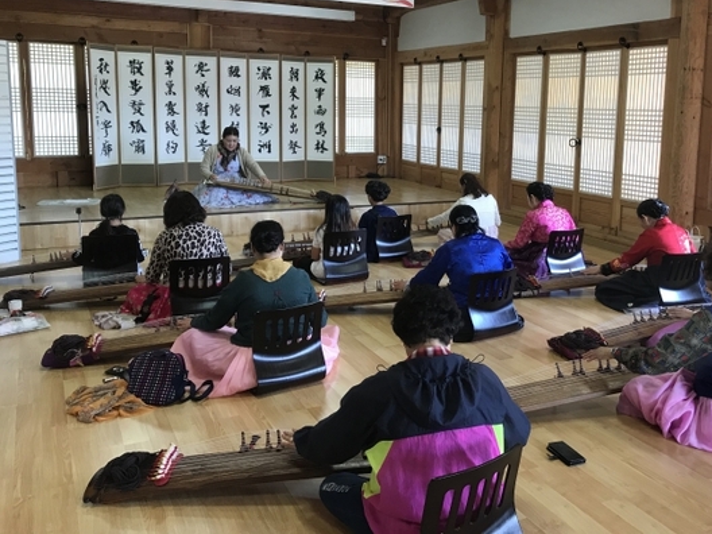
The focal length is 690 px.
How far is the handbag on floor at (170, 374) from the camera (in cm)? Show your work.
Endpoints: (130, 392), (211, 380)
Physical span ≈ 35.9 cm
Apparent span = √((211 - 130)² + (392 - 380)²) = 82 px
Distance = focal length · physical span / apparent span = 690 · 35.9 / 82 = 302.1 cm
